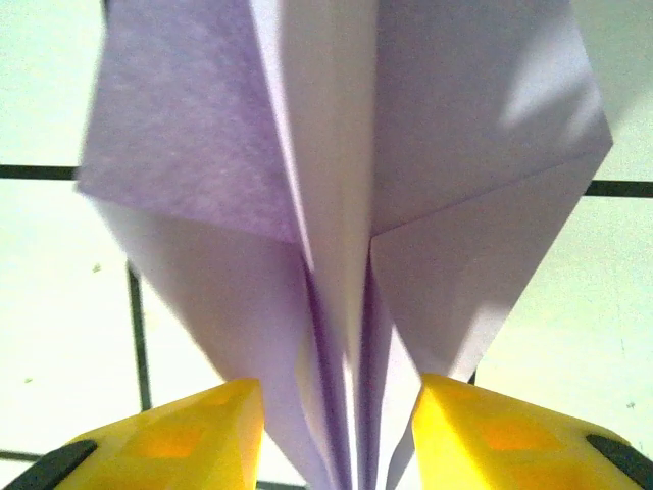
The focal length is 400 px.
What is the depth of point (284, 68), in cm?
9.8
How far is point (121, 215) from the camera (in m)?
0.114
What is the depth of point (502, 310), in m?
0.102
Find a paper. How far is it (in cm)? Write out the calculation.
Location: (341, 183)
Edges: (122, 244), (549, 244)
Span in the image = 549 − 122 = 427 px
True span ≈ 11.6 cm
Depth = focal length × true span ÷ span in the image = 400 × 11.6 ÷ 427 = 10.9 cm
